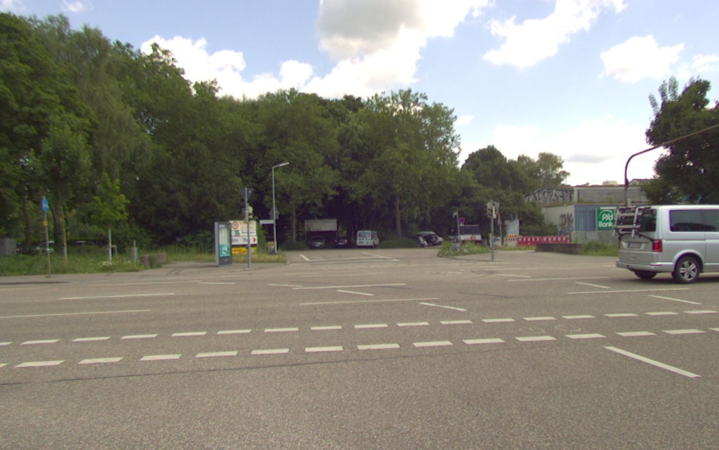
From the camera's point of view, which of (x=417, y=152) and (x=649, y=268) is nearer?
(x=649, y=268)

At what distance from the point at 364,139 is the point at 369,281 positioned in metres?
48.5

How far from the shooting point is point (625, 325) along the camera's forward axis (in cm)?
825

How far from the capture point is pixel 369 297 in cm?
1297

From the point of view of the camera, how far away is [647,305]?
401 inches

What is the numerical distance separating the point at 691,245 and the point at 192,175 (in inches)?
1594

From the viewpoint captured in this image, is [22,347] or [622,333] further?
[22,347]

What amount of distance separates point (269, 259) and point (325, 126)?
1149 inches

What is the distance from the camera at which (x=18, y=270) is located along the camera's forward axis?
91.9ft

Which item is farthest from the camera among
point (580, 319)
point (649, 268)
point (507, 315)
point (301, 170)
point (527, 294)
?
point (301, 170)

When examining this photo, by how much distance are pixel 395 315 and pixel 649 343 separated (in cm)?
427

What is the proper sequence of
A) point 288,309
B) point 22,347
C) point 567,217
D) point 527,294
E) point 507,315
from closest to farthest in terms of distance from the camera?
point 22,347 < point 507,315 < point 288,309 < point 527,294 < point 567,217

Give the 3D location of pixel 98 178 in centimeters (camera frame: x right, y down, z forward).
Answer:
(-1965, -343, 4387)

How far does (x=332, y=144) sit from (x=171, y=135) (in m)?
16.6

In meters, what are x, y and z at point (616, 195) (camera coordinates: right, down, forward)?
(27.67, -3.09, 60.78)

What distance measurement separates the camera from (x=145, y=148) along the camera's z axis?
4864cm

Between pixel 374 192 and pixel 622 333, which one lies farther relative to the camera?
pixel 374 192

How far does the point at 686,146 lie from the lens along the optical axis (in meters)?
33.5

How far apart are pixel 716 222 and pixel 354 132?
174 feet

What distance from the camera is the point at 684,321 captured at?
27.8 ft

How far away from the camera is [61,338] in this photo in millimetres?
8795

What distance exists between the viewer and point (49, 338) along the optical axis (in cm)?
888

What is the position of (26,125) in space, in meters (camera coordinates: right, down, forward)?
(-20.39, -5.91, 35.79)
